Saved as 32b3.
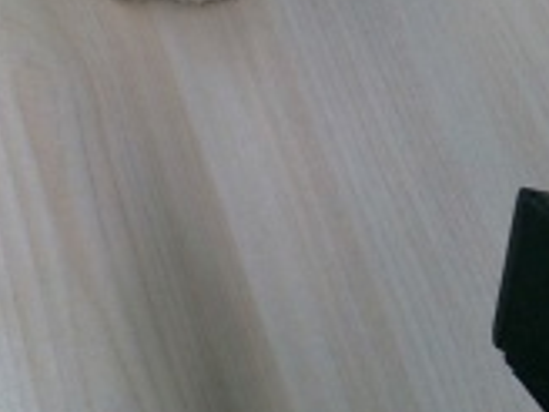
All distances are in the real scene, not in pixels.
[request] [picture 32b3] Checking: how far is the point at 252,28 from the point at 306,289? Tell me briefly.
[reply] approx 67 mm
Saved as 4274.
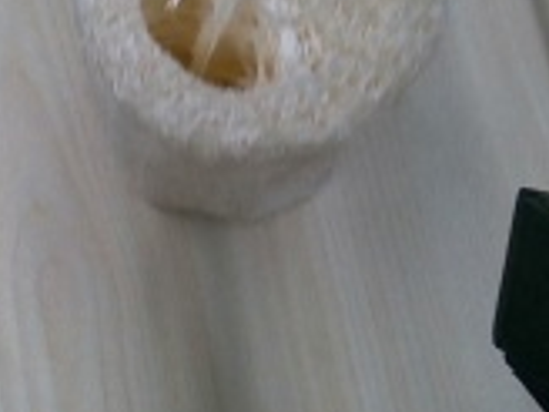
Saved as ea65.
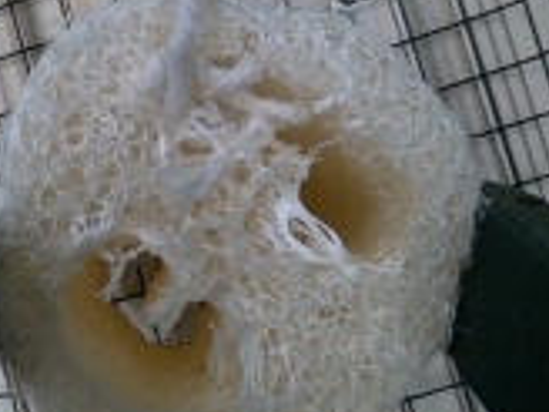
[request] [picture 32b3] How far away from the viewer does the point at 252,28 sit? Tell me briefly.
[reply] 187 mm or so.
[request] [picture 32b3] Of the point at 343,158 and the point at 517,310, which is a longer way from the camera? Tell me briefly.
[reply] That would be the point at 343,158.
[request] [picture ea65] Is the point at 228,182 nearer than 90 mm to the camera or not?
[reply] yes
